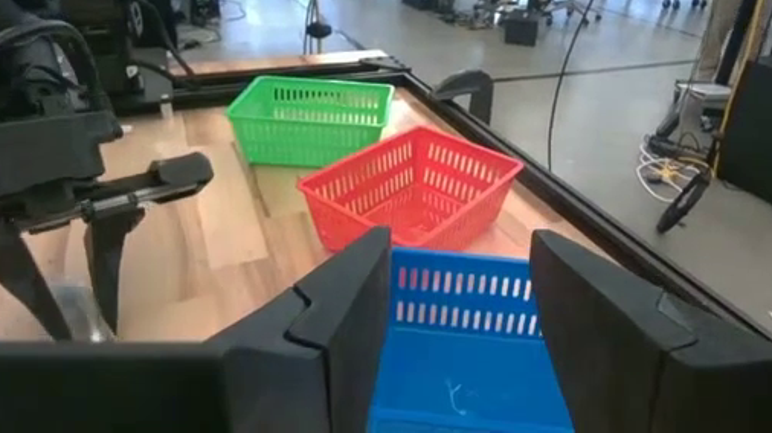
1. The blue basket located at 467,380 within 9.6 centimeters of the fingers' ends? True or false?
False.
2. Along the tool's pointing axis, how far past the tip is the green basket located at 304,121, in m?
0.349 meters.
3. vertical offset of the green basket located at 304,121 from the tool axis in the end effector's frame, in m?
Down by 0.073 meters.
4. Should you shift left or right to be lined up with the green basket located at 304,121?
Left.
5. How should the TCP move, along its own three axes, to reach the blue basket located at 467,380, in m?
Right by 0.014 meters; down by 0.163 meters; forward by 0.126 meters.
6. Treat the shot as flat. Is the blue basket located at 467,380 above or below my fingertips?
Below.
